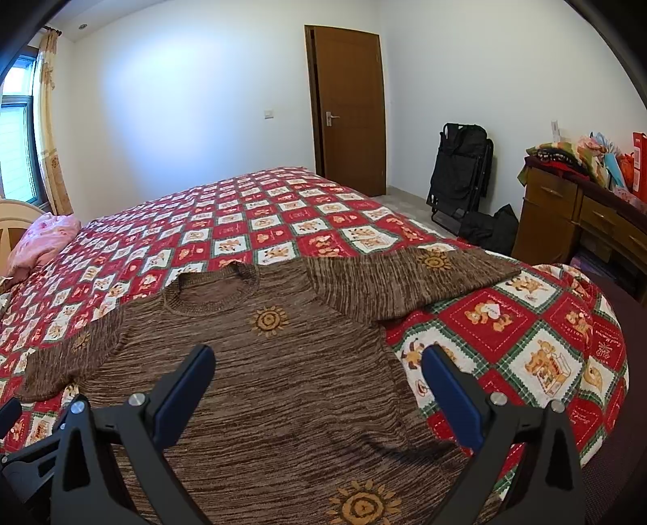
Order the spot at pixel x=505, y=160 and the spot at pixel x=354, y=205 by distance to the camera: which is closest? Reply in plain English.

Should be the spot at pixel x=354, y=205.

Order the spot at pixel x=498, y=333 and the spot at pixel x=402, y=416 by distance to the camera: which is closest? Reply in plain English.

Should be the spot at pixel x=402, y=416.

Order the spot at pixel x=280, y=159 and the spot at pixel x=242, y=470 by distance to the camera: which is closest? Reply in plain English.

Should be the spot at pixel x=242, y=470.

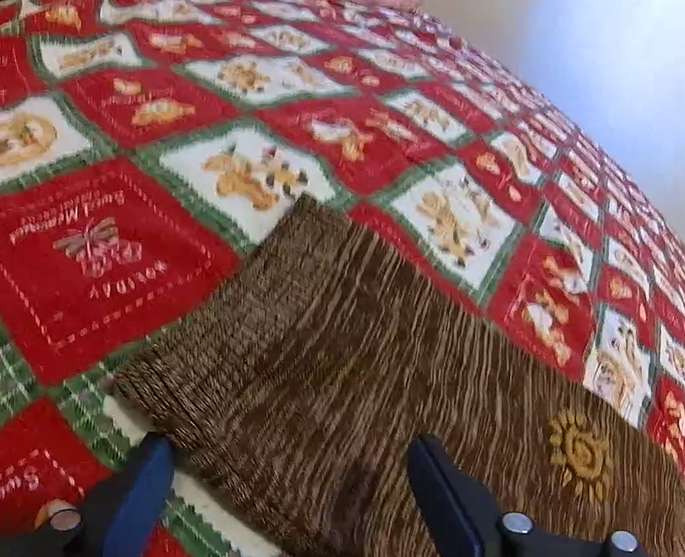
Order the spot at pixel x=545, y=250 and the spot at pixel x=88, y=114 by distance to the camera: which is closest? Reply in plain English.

Should be the spot at pixel x=88, y=114.

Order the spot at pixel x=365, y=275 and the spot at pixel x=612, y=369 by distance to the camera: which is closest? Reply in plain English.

Should be the spot at pixel x=365, y=275.

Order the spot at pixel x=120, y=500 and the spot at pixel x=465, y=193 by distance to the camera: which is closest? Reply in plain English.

Should be the spot at pixel x=120, y=500.

